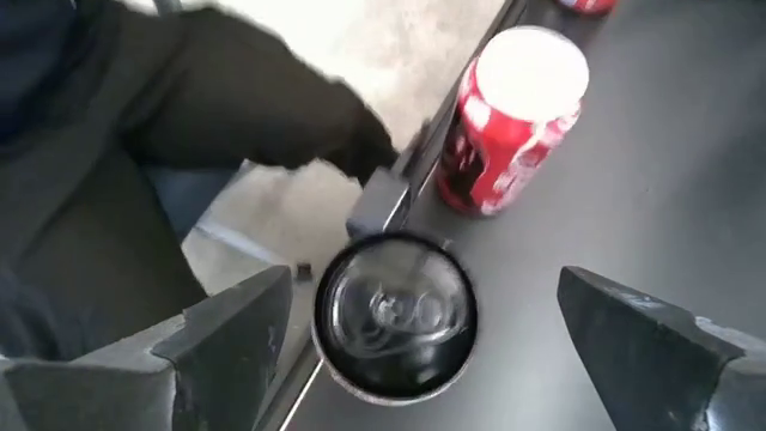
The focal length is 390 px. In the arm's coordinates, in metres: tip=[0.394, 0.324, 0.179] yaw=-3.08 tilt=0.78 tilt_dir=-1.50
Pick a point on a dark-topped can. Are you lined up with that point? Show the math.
Dark-topped can: at (395, 314)
Where the gripper would land if lowered straight down: (420, 296)
Error right in the image: about -0.008 m
Error up in the image: about -0.005 m
Image right, in the arm's axes = (cos(yaw), sin(yaw)) = (cos(-3.08), sin(-3.08)) = (-0.998, -0.062)
Image up, in the arm's axes = (-sin(yaw), cos(yaw)) = (0.062, -0.998)
Move = error right * image right + error up * image up = -0.008 * (-0.998, -0.062) + (-0.005) * (0.062, -0.998) = (0.008, 0.005) m
Target = tip + move = (0.394, 0.324) + (0.008, 0.005) = (0.402, 0.329) m
Length of the move = sqrt(0.008^2 + 0.005^2) = 0.009 m
Lined up (within 0.02 m)? 0.009 < 0.02, so yes
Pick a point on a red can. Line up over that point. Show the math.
Red can: at (509, 120)
Where the gripper would land if lowered straight down: (420, 296)
Error right in the image: about 0.049 m
Error up in the image: about 0.095 m
Image right, in the arm's axes = (cos(yaw), sin(yaw)) = (cos(-3.08), sin(-3.08)) = (-0.998, -0.062)
Image up, in the arm's axes = (-sin(yaw), cos(yaw)) = (0.062, -0.998)
Move = error right * image right + error up * image up = 0.049 * (-0.998, -0.062) + 0.095 * (0.062, -0.998) = (-0.043, -0.098) m
Target = tip + move = (0.394, 0.324) + (-0.043, -0.098) = (0.351, 0.226) m
Length of the move = sqrt((-0.043)^2 + (-0.098)^2) = 0.107 m
Lined up before moving (within 0.02 m)? 0.107 >= 0.02, so no
